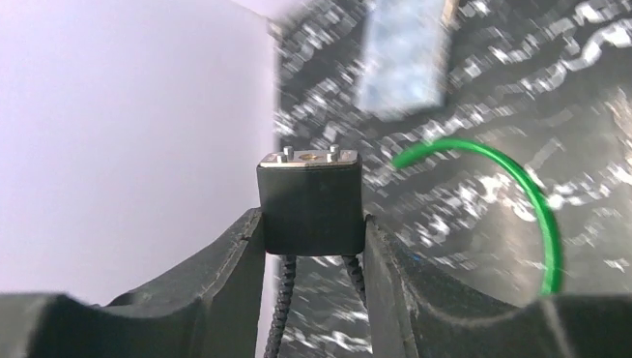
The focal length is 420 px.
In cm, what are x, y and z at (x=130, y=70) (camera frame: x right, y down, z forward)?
(-33.7, -19.8, 75.7)

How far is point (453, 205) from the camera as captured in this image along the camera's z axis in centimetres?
52.6

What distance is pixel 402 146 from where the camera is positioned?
61.1 cm

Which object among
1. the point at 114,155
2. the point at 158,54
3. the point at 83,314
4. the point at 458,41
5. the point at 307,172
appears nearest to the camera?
the point at 83,314

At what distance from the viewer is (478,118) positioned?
518 millimetres

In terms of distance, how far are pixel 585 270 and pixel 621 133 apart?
13.6 cm

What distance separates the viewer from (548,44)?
464 mm

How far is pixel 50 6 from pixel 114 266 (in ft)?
1.474

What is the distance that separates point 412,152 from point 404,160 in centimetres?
1.7

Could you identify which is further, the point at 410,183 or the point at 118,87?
the point at 118,87

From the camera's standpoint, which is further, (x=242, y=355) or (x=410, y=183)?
(x=410, y=183)

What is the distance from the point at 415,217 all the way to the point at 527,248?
15.8cm

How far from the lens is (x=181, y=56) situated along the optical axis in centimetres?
83.2

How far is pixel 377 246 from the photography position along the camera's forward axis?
11.0cm

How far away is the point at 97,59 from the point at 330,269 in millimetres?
540

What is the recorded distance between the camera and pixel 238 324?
0.302ft

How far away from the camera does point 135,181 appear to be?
2.339 feet

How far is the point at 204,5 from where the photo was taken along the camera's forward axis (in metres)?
0.902

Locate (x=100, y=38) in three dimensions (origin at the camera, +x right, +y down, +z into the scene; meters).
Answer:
(-0.382, -0.250, 0.737)

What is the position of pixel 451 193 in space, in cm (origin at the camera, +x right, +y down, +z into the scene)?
(17.3, 1.8, 53.1)

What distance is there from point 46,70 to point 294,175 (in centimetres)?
70.7

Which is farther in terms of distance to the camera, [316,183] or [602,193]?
[602,193]

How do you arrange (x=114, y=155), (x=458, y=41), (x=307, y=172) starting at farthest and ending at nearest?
(x=114, y=155) > (x=458, y=41) > (x=307, y=172)
